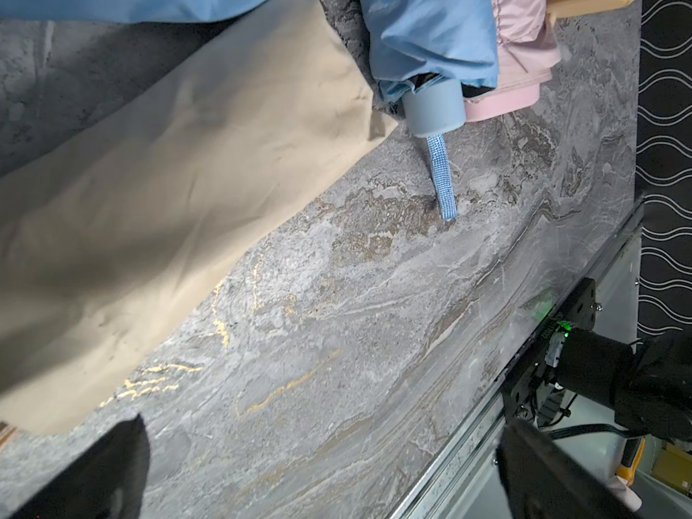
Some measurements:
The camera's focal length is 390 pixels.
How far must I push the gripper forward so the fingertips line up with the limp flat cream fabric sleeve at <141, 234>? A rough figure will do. 4 centimeters
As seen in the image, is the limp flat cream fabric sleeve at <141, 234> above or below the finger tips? above
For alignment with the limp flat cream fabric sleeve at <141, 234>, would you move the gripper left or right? left
